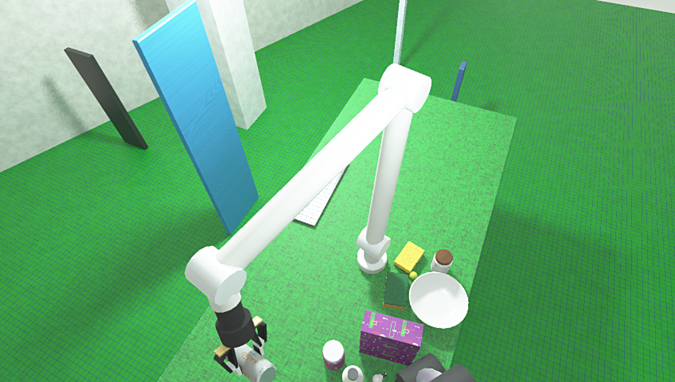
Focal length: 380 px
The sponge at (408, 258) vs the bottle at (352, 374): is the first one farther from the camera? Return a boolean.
true
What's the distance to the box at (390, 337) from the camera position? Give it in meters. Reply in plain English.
Close to 1.01 m.
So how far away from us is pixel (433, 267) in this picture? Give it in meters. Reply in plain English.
Roughly 1.32 m from the viewpoint.
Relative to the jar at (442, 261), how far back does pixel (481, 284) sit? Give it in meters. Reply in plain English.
Depth difference is 0.95 m.
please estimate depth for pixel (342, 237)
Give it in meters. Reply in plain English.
Maybe 1.45 m.
